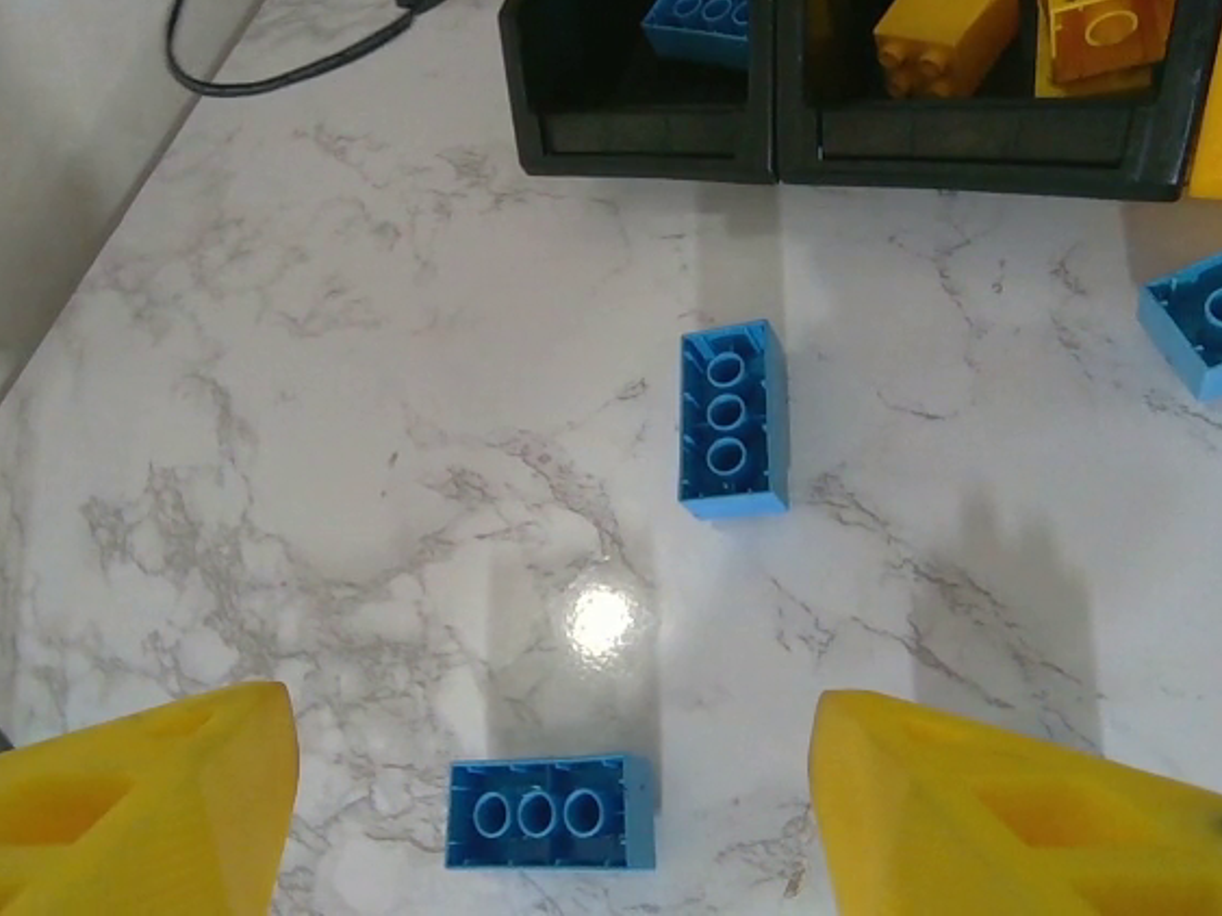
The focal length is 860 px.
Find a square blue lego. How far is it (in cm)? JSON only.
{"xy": [580, 812], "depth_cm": 25.6}
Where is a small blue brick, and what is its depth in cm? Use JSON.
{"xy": [695, 20], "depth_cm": 37.3}
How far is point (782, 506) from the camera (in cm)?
27.4
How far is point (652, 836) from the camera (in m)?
0.254
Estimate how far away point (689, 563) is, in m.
0.293
